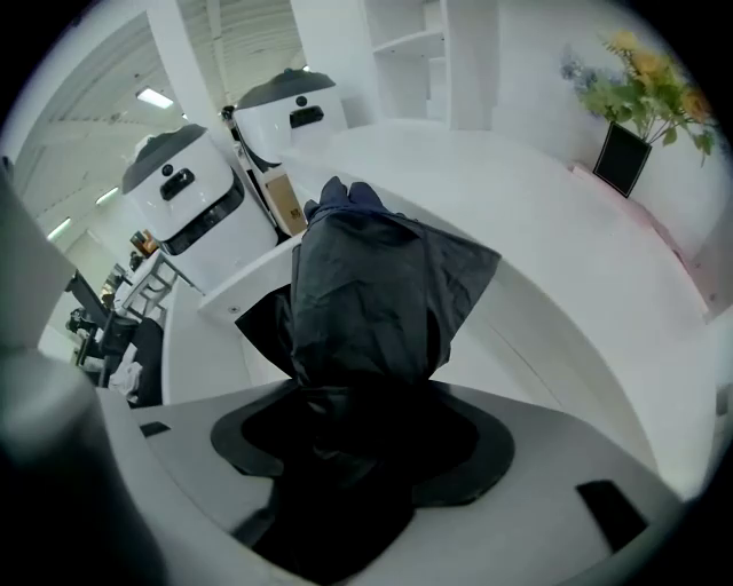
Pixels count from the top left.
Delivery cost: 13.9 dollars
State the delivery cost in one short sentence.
The delivery cost is 13.9 dollars.
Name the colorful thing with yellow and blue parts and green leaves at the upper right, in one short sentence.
It is a bouquet of flowers.
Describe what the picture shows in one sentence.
A wide-angle view shows a gripper covered in black material over a white curved counter, with two white and grey machines behind it and flowers in a dark container on the right.
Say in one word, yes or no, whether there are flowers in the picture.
Yes
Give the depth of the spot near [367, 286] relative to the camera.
Estimated at 9.3 centimeters.
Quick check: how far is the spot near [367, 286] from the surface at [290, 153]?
My estimate is 47.5 centimeters.
